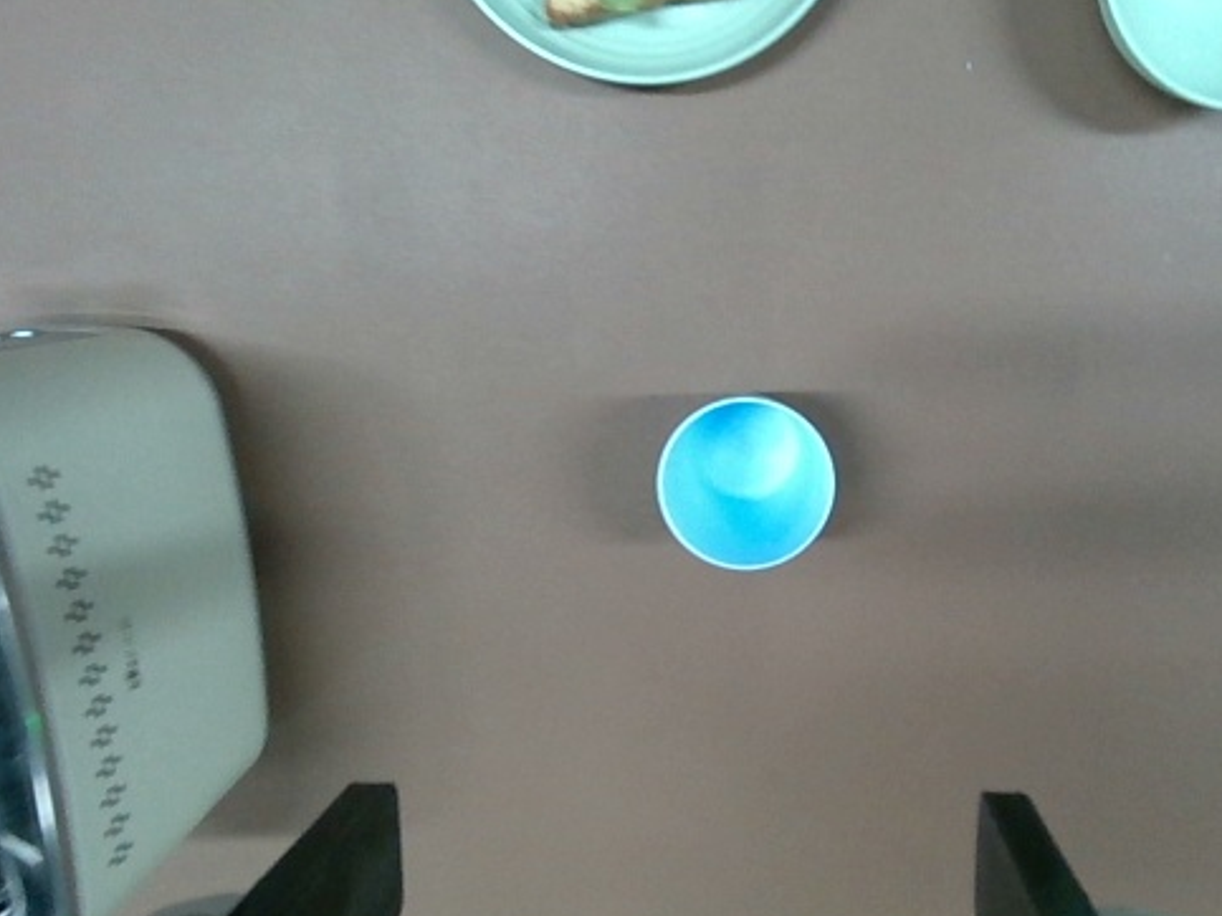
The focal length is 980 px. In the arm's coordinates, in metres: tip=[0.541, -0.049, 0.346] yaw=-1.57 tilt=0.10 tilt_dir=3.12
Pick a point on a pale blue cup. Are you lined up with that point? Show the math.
Pale blue cup: at (747, 469)
Where the gripper would land: (732, 467)
Error right in the picture ≈ 0.008 m
Error up in the picture ≈ -0.001 m
Picture right, in the arm's axes = (cos(yaw), sin(yaw)) = (cos(-1.57), sin(-1.57)) = (0.001, -1.000)
Picture up, in the arm's axes = (-sin(yaw), cos(yaw)) = (1.000, 0.001)
Move = error right · picture right + error up · picture up = 0.008 · (0.001, -1.000) + (-0.001) · (1.000, 0.001) = (-0.001, -0.008) m
New position = tip + move = (0.541, -0.049) + (-0.001, -0.008) = (0.540, -0.057) m
Distance to move = √((-0.001)² + (-0.008)²) = 0.008 m
Lined up (within 0.02 m)? 0.008 < 0.02, so yes
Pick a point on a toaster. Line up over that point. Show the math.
Toaster: at (99, 666)
Where the gripper would land: (732, 467)
Error right in the picture ≈ -0.250 m
Error up in the picture ≈ -0.051 m
Picture right, in the arm's axes = (cos(yaw), sin(yaw)) = (cos(-1.57), sin(-1.57)) = (0.001, -1.000)
Picture up, in the arm's axes = (-sin(yaw), cos(yaw)) = (1.000, 0.001)
Move = error right · picture right + error up · picture up = -0.250 · (0.001, -1.000) + (-0.051) · (1.000, 0.001) = (-0.051, 0.250) m
New position = tip + move = (0.541, -0.049) + (-0.051, 0.250) = (0.490, 0.201) m
Distance to move = √((-0.051)² + 0.250²) = 0.255 m
Already lined up (within 0.02 m)? 0.255 ≥ 0.02, so no
